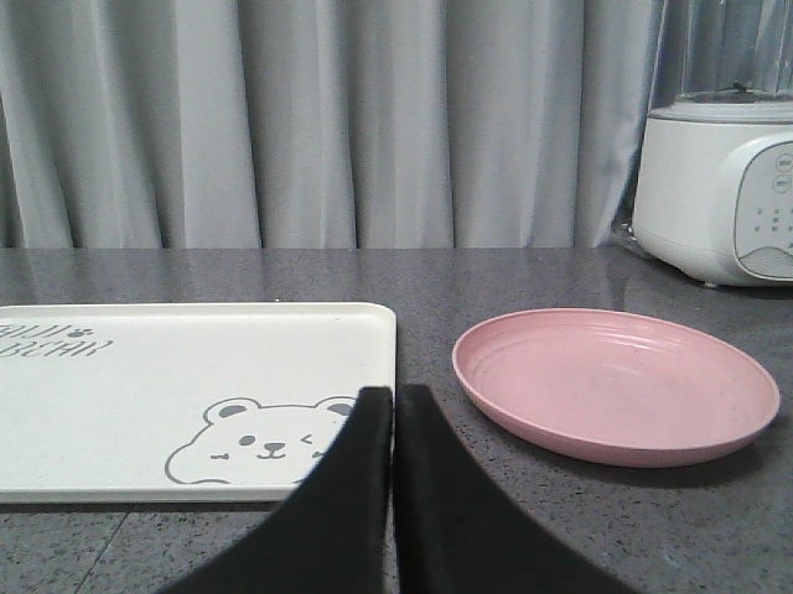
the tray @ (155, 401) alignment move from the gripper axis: 157 mm to the left, then 153 mm down
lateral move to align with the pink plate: 149 mm to the right
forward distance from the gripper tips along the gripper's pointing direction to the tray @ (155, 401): 253 mm
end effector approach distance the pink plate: 253 mm
